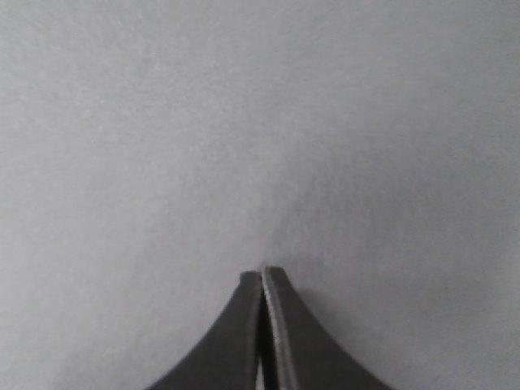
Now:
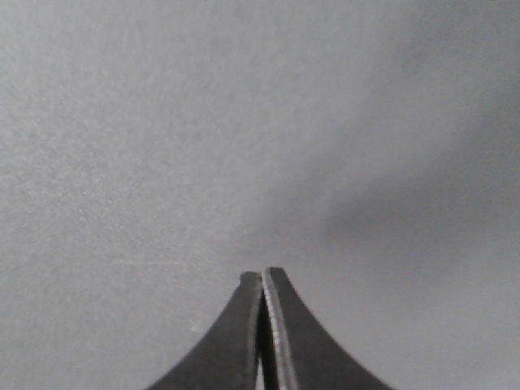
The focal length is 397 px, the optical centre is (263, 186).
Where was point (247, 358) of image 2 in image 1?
on the gripper
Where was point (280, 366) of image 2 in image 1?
on the gripper
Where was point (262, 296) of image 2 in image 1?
on the gripper
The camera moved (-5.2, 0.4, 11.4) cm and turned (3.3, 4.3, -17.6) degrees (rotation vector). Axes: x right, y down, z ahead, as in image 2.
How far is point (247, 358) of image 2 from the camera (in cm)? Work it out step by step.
Same point in image 1: it moves with the camera, so can't triangulate
Depth ≈ 7.1 cm
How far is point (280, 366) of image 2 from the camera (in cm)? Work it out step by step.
Same point in image 1: it moves with the camera, so can't triangulate
Depth ≈ 6.9 cm
